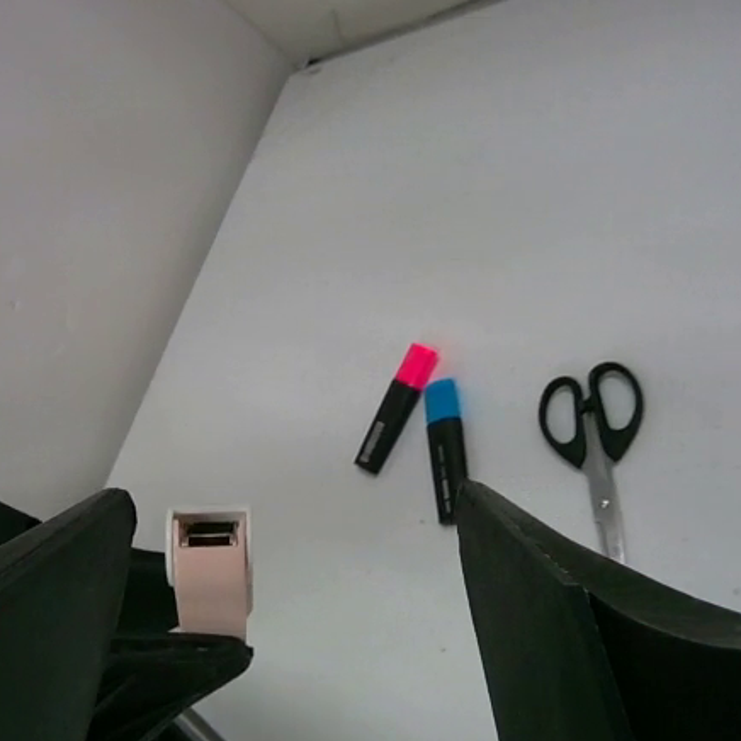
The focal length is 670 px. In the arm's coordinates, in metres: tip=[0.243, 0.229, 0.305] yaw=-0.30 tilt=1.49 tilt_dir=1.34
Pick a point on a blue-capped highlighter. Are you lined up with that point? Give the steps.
Blue-capped highlighter: pixel (441, 395)
Going straight down, the gripper lands at: (700, 689)
Gap right in the image ≈ -0.106 m
Gap up in the image ≈ 0.210 m
Image right, in the arm's axes = (cos(yaw), sin(yaw)) = (cos(-0.30), sin(-0.30)) = (0.955, -0.296)
Image up, in the arm's axes = (-sin(yaw), cos(yaw)) = (0.296, 0.955)
Move = gap right * image right + gap up * image up = -0.106 * (0.955, -0.296) + 0.210 * (0.296, 0.955) = (-0.039, 0.232) m
Goal = tip + move = (0.243, 0.229) + (-0.039, 0.232) = (0.204, 0.461) m
Distance to move = sqrt((-0.039)^2 + 0.232^2) = 0.235 m
Lined up (within 0.02 m)? 0.235 >= 0.02, so no
